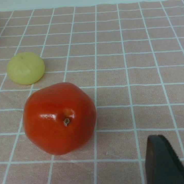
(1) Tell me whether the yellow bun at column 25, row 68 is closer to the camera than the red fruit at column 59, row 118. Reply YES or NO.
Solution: NO.
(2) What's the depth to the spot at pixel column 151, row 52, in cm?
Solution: Roughly 39.6 centimeters.
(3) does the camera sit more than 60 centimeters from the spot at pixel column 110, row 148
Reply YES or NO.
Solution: NO.
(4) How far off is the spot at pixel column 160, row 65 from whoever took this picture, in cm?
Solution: Close to 37.1 centimeters.
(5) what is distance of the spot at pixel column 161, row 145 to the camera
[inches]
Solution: 4.0 inches.
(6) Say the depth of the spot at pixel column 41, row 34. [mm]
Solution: 466 millimeters or so.
